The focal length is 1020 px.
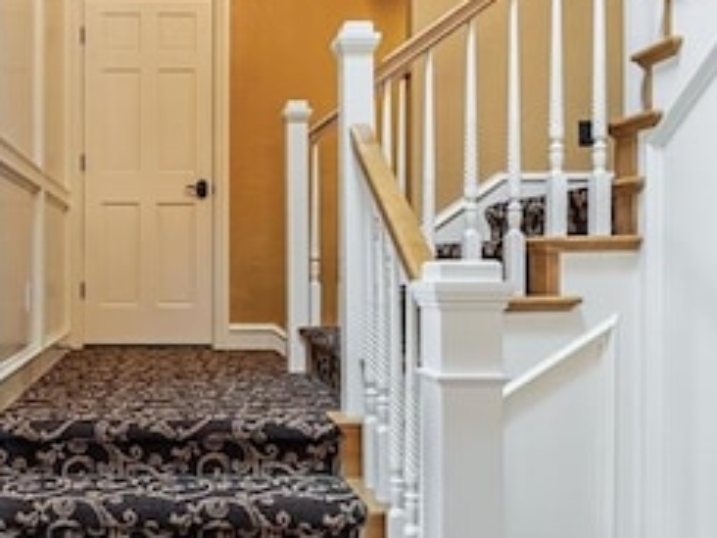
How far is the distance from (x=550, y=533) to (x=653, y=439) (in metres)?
0.40

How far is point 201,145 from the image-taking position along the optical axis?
527 cm

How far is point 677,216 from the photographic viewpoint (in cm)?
303

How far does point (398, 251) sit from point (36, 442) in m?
1.14

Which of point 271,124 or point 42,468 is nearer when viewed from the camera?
point 42,468

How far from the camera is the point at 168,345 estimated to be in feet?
17.0

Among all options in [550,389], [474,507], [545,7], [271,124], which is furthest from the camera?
[271,124]

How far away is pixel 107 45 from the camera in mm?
5163

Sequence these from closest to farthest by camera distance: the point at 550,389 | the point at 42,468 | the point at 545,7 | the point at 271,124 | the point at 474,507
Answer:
1. the point at 474,507
2. the point at 42,468
3. the point at 550,389
4. the point at 545,7
5. the point at 271,124

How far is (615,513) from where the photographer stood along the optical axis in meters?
3.16

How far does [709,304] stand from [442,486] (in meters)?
1.24

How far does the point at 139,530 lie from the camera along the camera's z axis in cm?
241

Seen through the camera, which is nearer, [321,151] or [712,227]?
[712,227]

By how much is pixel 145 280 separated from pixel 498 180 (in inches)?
80.2

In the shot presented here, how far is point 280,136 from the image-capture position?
544 cm

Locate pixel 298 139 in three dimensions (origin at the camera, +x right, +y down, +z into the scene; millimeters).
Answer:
(-258, -529, 4205)

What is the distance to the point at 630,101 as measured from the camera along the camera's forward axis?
11.2 ft

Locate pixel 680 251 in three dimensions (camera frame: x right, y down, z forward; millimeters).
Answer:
(853, -47, 3014)

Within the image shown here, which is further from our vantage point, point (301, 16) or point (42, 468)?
point (301, 16)

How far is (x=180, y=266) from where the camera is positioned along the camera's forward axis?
5.24m

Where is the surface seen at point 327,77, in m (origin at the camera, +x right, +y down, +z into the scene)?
(-0.18, -1.02, 5.50)

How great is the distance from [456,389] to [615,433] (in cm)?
139

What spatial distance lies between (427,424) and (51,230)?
2.71 meters
